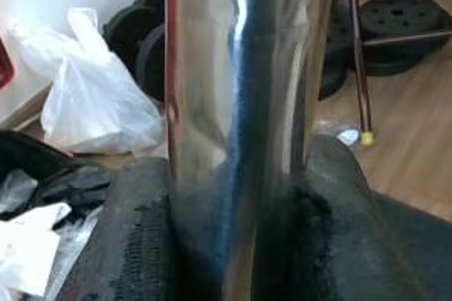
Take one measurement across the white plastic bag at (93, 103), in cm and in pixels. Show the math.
Real size ≈ 28.6 cm
Edges: (66, 35), (113, 153)
Size in pixels = √((113 - 66)² + (153 - 35)²) = 127 px
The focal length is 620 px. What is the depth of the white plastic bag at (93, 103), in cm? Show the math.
Distance = focal length × real size / size in pixels = 620 × 28.6 / 127 = 139.6 cm
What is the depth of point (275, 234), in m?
0.07
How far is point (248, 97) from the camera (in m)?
0.07
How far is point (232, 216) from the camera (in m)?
0.07
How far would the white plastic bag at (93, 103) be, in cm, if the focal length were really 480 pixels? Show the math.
Distance = focal length × real size / size in pixels = 480 × 28.6 / 127 = 108.1 cm
